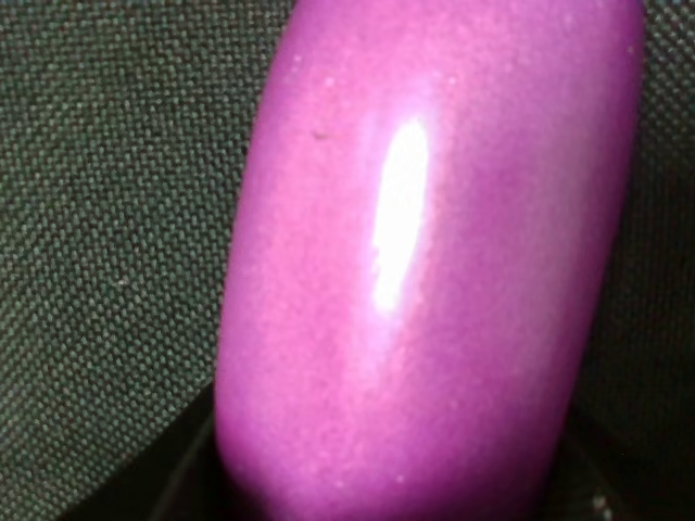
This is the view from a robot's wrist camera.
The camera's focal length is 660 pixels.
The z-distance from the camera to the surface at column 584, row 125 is 7 centimetres.
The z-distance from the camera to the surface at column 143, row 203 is 12 centimetres.
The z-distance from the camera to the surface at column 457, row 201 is 7 centimetres.
